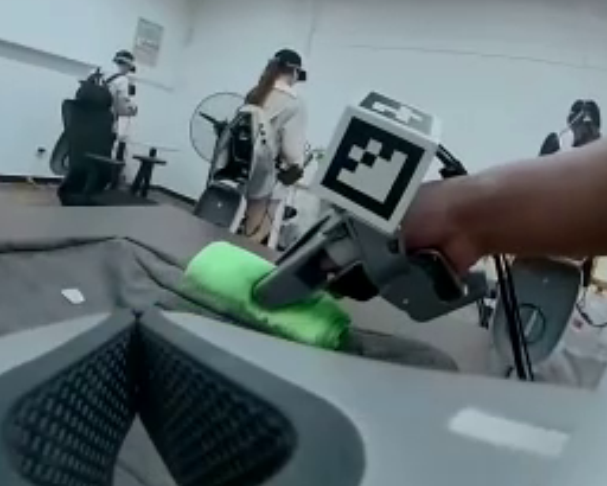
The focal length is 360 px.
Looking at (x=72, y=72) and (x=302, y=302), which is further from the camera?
(x=72, y=72)

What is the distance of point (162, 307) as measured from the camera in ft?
1.173

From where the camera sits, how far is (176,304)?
36.7 cm

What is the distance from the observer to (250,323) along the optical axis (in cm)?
35.2

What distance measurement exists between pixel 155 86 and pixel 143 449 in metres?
4.484

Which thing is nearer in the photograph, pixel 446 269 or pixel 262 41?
pixel 446 269

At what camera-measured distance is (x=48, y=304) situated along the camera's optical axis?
28.5 cm

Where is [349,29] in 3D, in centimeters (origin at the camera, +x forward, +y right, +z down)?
(342.8, 61.6, -207.4)

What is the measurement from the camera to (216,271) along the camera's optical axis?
0.337 m

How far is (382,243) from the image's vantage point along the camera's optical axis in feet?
0.865

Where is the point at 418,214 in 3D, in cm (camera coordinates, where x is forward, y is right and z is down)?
(27.6, 8.2, -1.8)

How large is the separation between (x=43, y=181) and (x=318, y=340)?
376.8 centimetres

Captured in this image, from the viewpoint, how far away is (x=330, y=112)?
363.4cm

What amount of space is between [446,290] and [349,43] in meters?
3.746

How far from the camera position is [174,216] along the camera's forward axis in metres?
0.849

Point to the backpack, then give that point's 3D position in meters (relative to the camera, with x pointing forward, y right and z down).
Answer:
(58, 285), at (0.315, -0.240, 0.058)

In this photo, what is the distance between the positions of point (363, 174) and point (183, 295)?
238 mm

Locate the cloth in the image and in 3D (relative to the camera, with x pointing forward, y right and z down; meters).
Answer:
[224, 269], at (0.340, -0.071, 0.026)

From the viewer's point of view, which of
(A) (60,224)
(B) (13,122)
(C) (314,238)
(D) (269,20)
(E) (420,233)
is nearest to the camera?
(E) (420,233)
